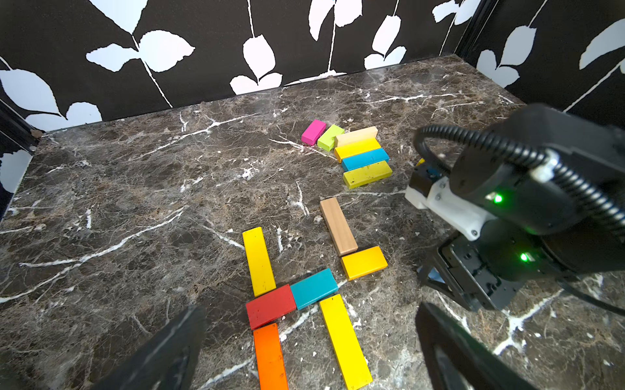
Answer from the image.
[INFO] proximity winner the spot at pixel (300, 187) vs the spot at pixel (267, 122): spot at pixel (300, 187)
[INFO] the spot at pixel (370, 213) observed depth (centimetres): 37.3
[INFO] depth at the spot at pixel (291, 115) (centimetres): 51.3
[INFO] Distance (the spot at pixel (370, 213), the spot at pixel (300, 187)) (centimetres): 13.0
